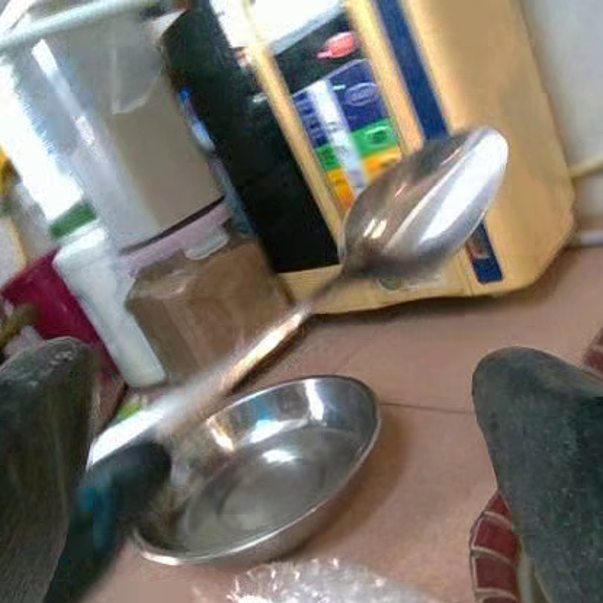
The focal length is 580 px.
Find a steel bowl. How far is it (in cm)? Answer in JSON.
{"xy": [263, 471], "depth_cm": 37.3}
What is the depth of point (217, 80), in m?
0.459
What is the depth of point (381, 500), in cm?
30.1
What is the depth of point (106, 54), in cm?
47.1
